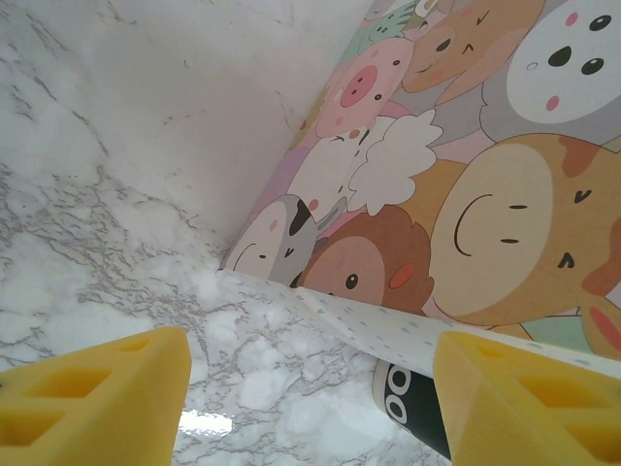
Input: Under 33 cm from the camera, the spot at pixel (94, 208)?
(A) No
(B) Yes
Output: (B) Yes
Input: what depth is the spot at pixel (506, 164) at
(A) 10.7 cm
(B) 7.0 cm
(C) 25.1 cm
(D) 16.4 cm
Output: (A) 10.7 cm
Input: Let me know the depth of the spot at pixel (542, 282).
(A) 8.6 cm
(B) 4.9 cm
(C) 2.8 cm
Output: (A) 8.6 cm
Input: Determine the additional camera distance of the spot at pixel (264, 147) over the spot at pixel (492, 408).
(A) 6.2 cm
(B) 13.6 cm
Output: (B) 13.6 cm
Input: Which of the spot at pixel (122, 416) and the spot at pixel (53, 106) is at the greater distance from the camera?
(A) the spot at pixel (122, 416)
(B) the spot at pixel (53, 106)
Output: (B) the spot at pixel (53, 106)
